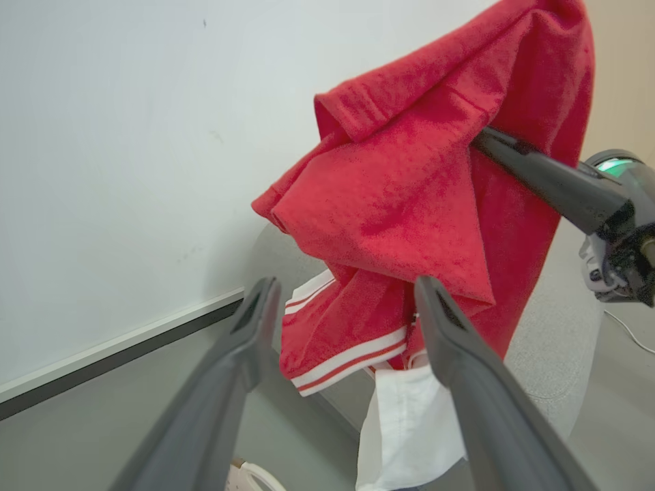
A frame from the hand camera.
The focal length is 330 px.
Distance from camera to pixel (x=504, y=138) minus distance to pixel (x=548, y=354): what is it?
About -24 centimeters
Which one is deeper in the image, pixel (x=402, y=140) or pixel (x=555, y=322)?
Pixel (x=555, y=322)
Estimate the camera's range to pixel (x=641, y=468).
About 65 centimeters
